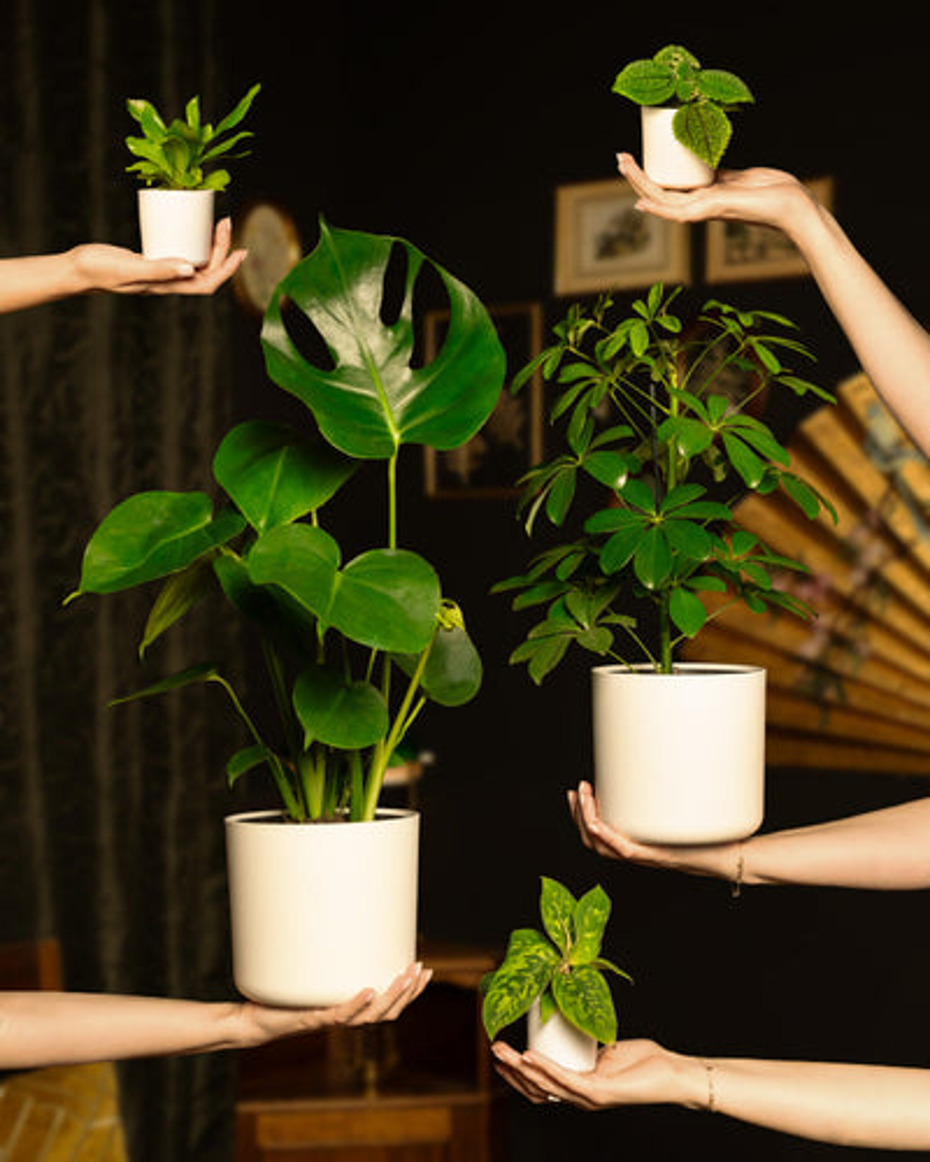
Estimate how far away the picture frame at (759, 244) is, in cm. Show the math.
Opposite edges: (706, 283), (831, 180)
Actual size ≈ 36.7 cm
Size in the image = √((831 - 706)² + (283 - 180)²) = 162 px
Focal length ≈ 1500 px
Depth = focal length · actual size / size in the image = 1500 · 36.7 / 162 = 339.8 cm
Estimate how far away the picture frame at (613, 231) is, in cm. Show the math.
Opposite edges: (553, 240), (690, 240)
Actual size ≈ 32.9 cm
Size in the image = 690 - 553 = 137 px
Depth = focal length · actual size / size in the image = 1500 · 32.9 / 137 = 360.2 cm
